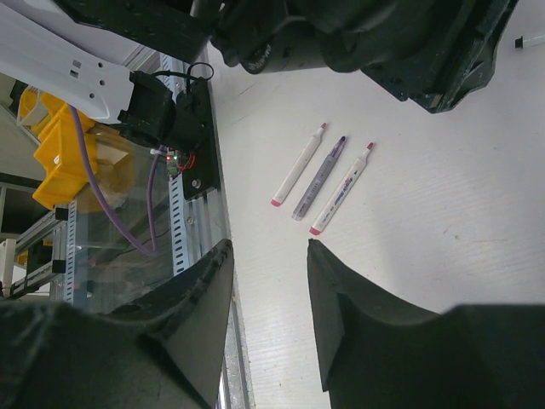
Question: If we only count the gripper's forward direction, how far is the pen at x=332, y=158 from the fingertips in centimeters?
Answer: 18.6

Question: is the pen at x=332, y=158 on the gripper's right side
(yes/no)
Answer: yes

